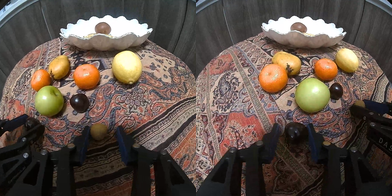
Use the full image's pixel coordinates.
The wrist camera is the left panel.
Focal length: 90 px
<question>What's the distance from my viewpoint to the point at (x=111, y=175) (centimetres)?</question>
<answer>Its depth is about 8.8 cm.</answer>
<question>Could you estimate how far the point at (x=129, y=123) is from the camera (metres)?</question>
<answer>Estimated at 0.126 m.</answer>
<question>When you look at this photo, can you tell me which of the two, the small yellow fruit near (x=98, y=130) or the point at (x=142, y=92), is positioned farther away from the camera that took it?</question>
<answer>The point at (x=142, y=92) is the more distant one.</answer>
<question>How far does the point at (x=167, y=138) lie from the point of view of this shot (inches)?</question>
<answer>Approximately 4.0 in.</answer>
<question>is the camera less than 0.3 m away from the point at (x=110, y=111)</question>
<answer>yes</answer>
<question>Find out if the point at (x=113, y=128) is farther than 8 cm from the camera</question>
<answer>yes</answer>
